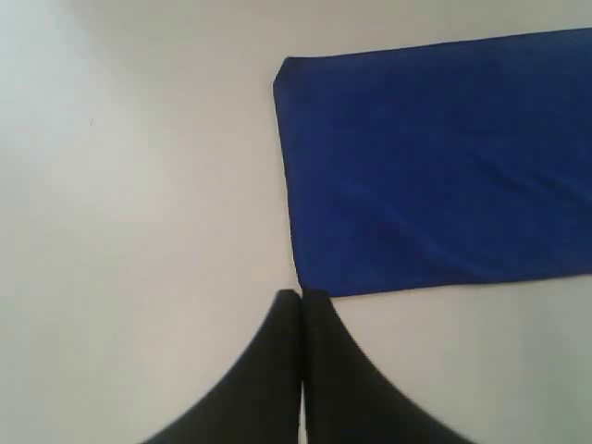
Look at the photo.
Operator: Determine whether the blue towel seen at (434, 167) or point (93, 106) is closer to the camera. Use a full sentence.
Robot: Checking the blue towel seen at (434, 167) against point (93, 106), the one with less depth is the blue towel seen at (434, 167).
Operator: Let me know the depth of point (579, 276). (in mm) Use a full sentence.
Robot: Point (579, 276) has a depth from the camera of 412 millimetres.
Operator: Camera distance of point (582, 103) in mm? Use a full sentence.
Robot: The image puts point (582, 103) at a depth of 485 millimetres.
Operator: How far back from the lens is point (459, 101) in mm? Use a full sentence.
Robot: The estimated depth of point (459, 101) from the camera is 499 millimetres.
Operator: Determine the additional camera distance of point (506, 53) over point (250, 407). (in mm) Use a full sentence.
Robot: Depth-wise, point (506, 53) exceeds point (250, 407) by 461 millimetres.
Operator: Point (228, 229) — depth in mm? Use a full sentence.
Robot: Judging by eye, point (228, 229) is 457 millimetres from the camera.
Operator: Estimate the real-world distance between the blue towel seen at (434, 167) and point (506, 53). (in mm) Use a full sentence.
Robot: The blue towel seen at (434, 167) and point (506, 53) sit about 180 millimetres from each other.
